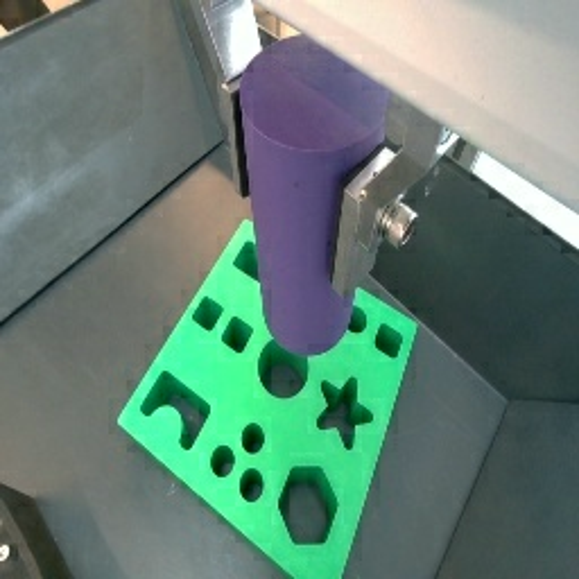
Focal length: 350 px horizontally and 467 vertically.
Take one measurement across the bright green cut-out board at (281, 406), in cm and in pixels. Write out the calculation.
Real size ≈ 22.9 cm
Opposite edges: (169, 338), (376, 463)
Apparent size = sqrt((376 - 169)^2 + (463 - 338)^2) = 242 px
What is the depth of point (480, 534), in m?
0.332
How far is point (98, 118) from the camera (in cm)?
48.3
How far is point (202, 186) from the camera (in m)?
0.540
